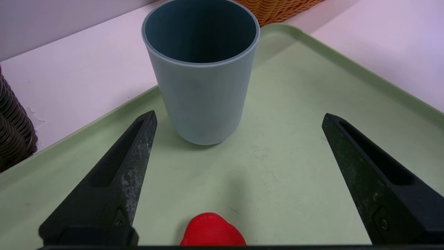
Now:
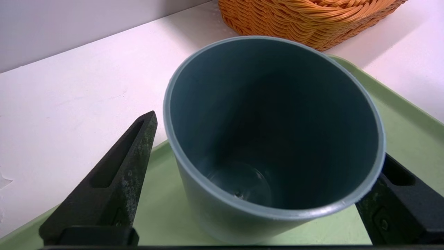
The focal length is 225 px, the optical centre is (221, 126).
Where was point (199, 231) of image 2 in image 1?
[180, 143]
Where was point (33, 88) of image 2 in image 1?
[50, 62]
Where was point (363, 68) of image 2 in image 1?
[311, 33]
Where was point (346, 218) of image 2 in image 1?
[286, 131]
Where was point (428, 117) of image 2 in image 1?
[354, 63]
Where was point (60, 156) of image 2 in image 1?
[77, 105]
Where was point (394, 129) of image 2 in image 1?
[330, 74]
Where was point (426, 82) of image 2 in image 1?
[360, 41]
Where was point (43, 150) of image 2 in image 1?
[64, 102]
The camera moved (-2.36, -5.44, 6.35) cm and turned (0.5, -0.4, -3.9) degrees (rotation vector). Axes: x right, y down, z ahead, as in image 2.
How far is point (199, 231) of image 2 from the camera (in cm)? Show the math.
Match in image 1: (180, 143)
Lens distortion: small
Corrected for the turn = (180, 143) rotated by (-0.5, 0.4, 3.9) degrees = (180, 142)
Disparity in y = 142 - 231 = -89 px
Pixels from centre = 142 - 126 = 16 px
Depth = (focal length * move down - pixels from centre * move ahead) / disparity = (225 * (-5.44) - 16 * 6.35) / (-89) = (-1224 - 101.6) / (-89) = -1325.6 / (-89) = 14.9 cm
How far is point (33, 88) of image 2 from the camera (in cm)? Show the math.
Match in image 1: (50, 62)
Lens distortion: small
Corrected for the turn = (50, 62) rotated by (-0.5, 0.4, 3.9) degrees = (58, 53)
Disparity in y = 53 - 88 = -35 px
Pixels from centre = 53 - 126 = -73 px
Depth = (focal length * move down - pixels from centre * move ahead) / disparity = (225 * (-5.44) - (-73) * 6.35) / (-35) = (-1224 - (-463.55)) / (-35) = -760.45 / (-35) = 21.7 cm
